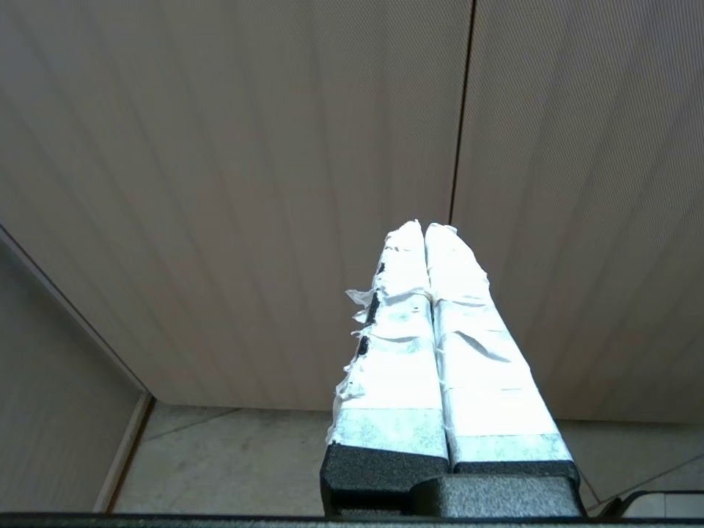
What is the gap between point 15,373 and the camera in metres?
0.560

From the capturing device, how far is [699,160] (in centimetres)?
33.5

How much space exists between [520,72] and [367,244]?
0.196m

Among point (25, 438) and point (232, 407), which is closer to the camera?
point (25, 438)

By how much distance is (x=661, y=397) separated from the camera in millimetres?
618

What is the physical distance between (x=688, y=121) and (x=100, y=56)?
395mm

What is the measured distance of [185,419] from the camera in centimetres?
80.1

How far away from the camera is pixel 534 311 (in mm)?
492

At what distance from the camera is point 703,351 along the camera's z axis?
0.525 metres

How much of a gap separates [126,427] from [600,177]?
0.745m

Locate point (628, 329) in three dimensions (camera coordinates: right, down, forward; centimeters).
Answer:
(30.4, 7.2, 50.4)

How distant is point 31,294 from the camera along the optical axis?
1.878ft

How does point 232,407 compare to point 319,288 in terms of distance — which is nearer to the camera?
point 319,288

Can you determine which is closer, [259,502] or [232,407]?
[259,502]

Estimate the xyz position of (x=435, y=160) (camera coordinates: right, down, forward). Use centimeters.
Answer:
(6.3, -7.7, 35.8)

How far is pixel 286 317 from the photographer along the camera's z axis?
0.542 meters

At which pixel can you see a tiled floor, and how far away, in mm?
(243,455), 755 mm

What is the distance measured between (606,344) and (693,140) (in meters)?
0.280
